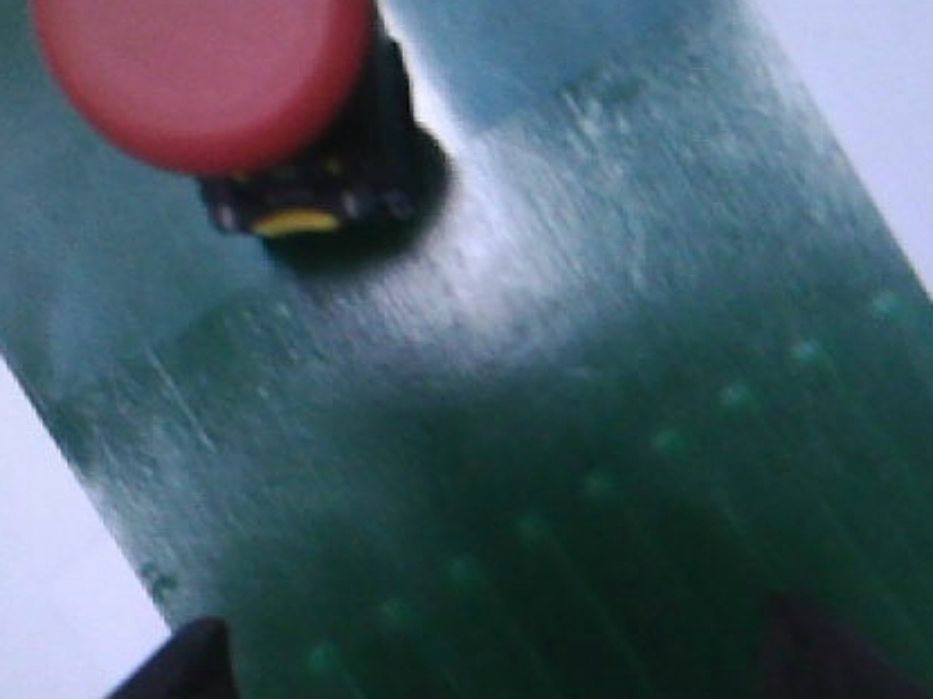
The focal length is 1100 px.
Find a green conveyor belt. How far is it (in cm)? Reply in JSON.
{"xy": [491, 473], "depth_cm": 19.5}
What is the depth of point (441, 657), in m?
0.196
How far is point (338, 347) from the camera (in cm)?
19.5
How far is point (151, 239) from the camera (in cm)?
19.5
